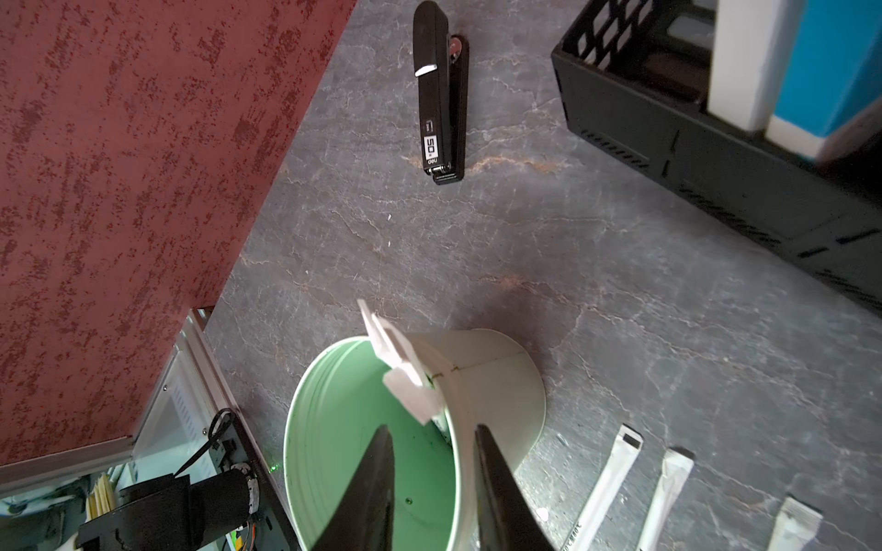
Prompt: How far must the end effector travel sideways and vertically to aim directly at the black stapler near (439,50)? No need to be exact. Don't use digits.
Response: right by zero centimetres, up by thirteen centimetres

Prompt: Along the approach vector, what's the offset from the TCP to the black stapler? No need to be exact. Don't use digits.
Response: twenty-seven centimetres

